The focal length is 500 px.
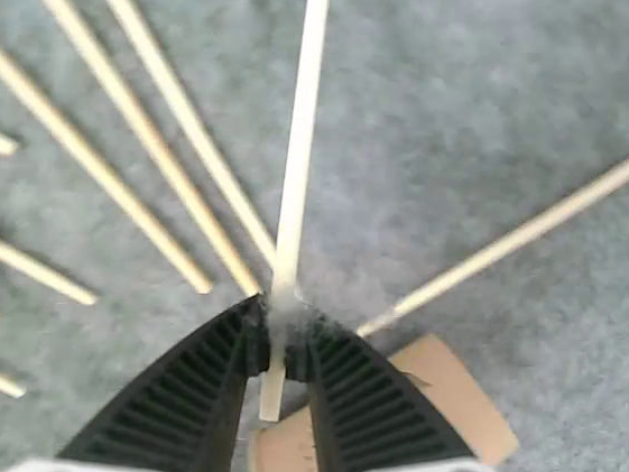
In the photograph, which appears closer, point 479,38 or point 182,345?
point 182,345

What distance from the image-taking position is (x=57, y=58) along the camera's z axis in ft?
0.591

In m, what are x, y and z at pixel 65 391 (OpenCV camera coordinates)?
(-0.109, 0.068, 0.222)

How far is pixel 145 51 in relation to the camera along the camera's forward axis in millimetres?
179

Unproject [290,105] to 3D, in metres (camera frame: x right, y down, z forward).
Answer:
(-0.009, -0.050, 0.192)

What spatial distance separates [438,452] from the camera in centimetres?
8.4

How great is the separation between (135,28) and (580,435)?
10.69 inches

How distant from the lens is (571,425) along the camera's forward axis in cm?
25.2

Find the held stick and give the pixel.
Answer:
(301, 131)

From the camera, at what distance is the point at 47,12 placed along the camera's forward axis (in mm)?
175

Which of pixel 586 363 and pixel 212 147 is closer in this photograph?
pixel 212 147

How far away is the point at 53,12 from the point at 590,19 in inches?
7.72

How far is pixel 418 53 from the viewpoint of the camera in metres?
0.190

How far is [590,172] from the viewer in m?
0.211

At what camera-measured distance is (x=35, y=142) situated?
0.618 feet

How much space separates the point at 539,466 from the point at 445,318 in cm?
10.2
